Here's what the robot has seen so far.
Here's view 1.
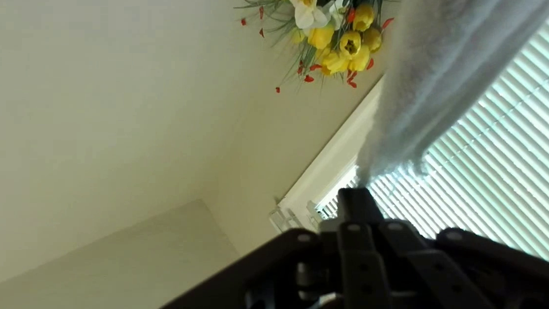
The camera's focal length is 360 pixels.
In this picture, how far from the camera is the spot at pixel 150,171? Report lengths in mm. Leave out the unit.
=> 1140
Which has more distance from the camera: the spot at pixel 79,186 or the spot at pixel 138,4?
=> spot at pixel 79,186
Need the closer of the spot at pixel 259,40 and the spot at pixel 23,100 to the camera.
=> spot at pixel 23,100
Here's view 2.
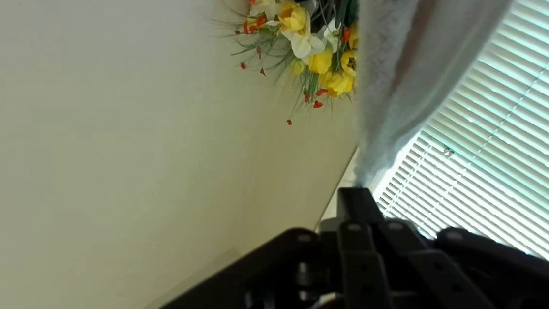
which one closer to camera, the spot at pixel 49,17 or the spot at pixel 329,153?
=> spot at pixel 49,17
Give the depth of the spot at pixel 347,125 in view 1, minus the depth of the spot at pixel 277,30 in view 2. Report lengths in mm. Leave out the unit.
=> 119
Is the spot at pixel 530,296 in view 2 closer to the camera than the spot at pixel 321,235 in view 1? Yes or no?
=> yes
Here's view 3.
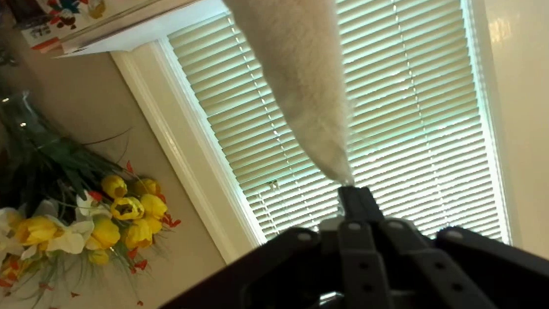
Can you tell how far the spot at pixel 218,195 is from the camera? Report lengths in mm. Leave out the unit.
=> 817
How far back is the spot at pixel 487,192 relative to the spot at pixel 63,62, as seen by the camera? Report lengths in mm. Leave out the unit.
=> 135
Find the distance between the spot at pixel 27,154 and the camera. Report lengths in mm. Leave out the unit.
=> 713
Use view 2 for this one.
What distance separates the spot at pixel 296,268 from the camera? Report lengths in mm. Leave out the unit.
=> 112
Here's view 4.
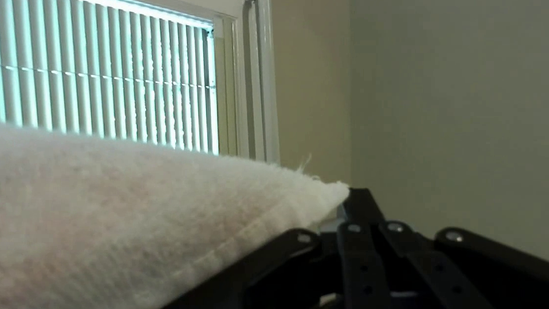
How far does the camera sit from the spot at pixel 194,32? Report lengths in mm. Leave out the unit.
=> 787
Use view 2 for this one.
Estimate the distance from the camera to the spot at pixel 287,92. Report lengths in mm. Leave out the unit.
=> 1010
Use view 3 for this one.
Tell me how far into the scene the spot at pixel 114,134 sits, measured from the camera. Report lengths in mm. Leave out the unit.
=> 789
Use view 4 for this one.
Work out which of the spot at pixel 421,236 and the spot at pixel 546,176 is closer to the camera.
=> spot at pixel 421,236
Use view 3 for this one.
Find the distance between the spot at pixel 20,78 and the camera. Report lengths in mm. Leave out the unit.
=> 746
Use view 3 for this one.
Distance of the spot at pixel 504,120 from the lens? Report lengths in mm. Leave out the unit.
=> 774
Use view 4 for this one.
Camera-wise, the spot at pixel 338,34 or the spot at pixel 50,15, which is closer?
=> spot at pixel 50,15
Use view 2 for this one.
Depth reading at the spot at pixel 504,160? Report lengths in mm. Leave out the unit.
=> 733
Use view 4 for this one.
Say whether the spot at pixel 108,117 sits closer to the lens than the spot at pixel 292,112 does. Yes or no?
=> yes
